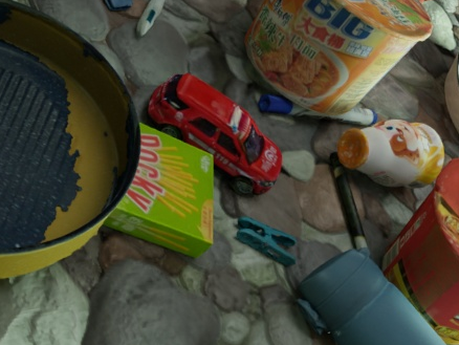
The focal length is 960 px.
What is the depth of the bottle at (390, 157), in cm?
87.9
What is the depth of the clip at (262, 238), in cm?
74.3
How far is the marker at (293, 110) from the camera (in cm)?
89.3
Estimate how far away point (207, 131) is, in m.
0.736
